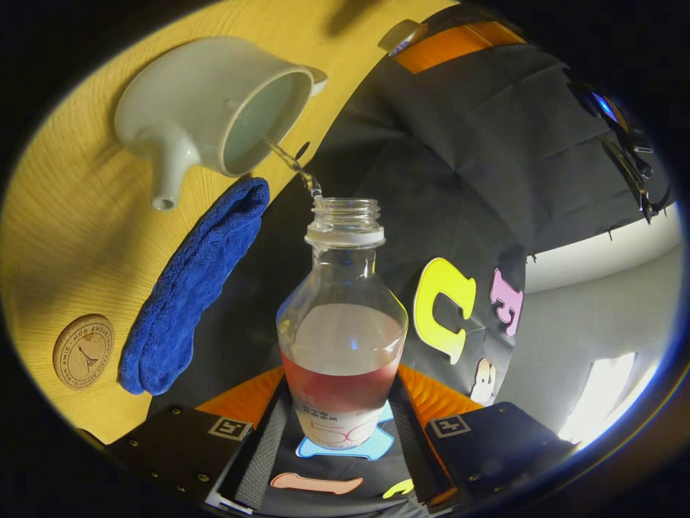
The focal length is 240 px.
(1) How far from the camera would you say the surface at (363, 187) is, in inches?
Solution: ~21.9 inches
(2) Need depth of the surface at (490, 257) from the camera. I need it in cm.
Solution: ~73.2 centimeters
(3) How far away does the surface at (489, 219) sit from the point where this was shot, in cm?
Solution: ~68.9 centimeters
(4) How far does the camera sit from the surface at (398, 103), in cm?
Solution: ~49.5 centimeters
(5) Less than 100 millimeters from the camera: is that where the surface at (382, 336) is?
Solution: yep
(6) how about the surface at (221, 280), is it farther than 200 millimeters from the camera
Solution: yep
